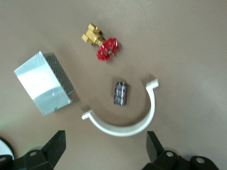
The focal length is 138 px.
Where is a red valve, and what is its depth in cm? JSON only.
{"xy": [106, 48], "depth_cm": 25.2}
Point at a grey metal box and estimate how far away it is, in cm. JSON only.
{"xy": [44, 83], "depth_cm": 31.5}
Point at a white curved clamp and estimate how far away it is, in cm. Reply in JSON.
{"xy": [123, 127], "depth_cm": 34.2}
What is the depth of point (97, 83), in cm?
32.6
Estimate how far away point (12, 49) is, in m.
0.351
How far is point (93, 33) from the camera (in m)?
0.268
